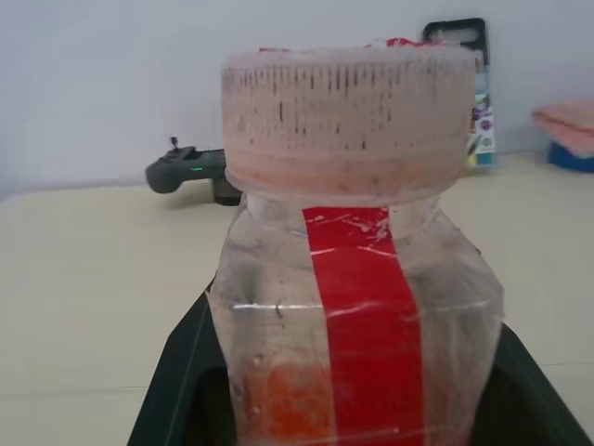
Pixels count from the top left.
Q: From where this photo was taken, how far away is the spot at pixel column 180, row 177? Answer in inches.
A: 17.6 inches, roughly.
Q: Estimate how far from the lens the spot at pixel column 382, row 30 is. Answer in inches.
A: That's 19.8 inches.
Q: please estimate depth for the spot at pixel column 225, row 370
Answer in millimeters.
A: I'd estimate 63 millimeters.
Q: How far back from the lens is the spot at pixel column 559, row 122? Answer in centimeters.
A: 45.4 centimeters from the camera.
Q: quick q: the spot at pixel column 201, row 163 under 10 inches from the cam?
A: no
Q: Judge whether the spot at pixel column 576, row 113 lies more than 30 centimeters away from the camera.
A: yes
